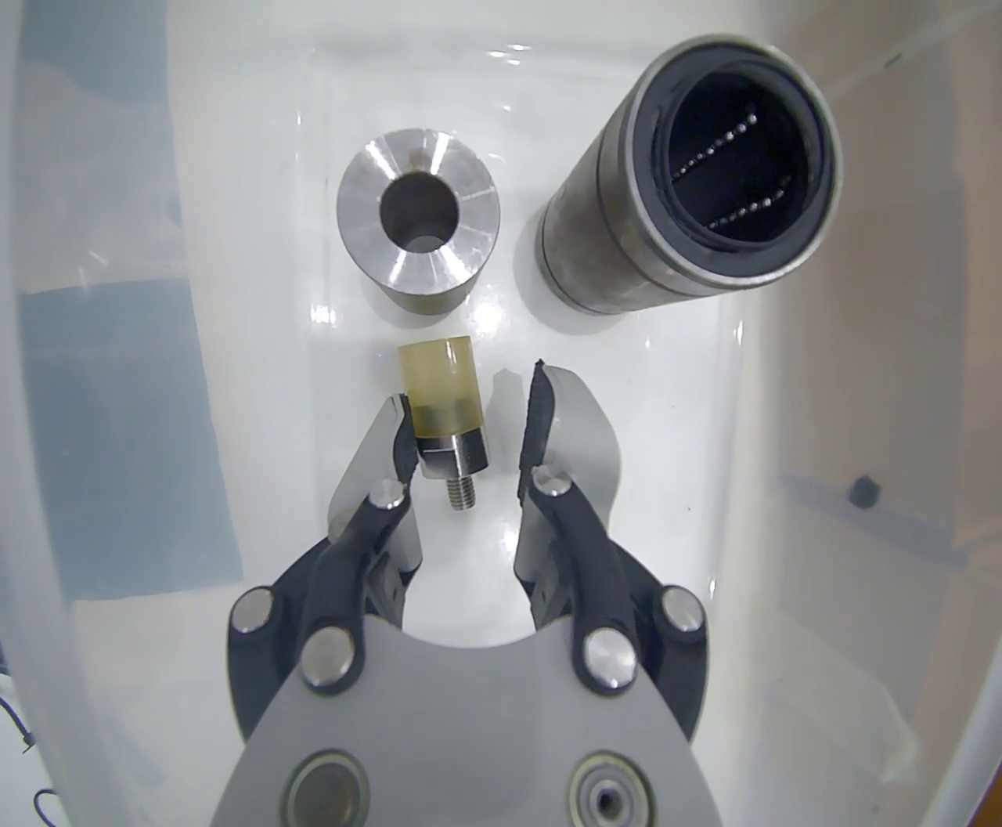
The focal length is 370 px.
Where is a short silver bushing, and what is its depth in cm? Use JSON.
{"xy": [419, 211], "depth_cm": 9.5}
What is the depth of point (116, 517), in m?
0.136
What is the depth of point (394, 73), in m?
0.125
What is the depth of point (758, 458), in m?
0.150
